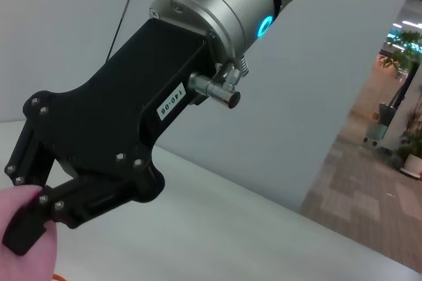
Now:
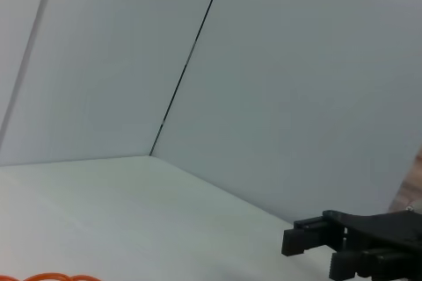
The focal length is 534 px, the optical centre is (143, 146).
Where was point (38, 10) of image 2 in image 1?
out of view
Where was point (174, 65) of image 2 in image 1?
[109, 19]
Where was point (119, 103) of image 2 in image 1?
[50, 59]
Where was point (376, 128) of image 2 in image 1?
[312, 82]
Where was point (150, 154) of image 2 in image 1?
hidden
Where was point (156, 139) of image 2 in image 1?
hidden
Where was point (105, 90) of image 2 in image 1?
[34, 46]
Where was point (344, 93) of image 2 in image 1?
[281, 47]
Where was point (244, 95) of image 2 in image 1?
hidden
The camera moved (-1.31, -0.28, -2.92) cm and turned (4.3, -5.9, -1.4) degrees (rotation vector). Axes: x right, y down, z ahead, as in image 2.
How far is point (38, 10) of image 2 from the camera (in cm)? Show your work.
In image 1: out of view, so can't triangulate
Depth ≈ 58.1 cm
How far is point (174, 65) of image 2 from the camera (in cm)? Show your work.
In image 1: (109, 19)
Lens distortion: small
With the camera's turn undone = (109, 19) rotated by (-4.3, 5.9, 1.4) degrees = (167, 61)
Parallax in x = 167 - 174 = -7 px, too small to triangulate
Depth ≈ 92.5 cm
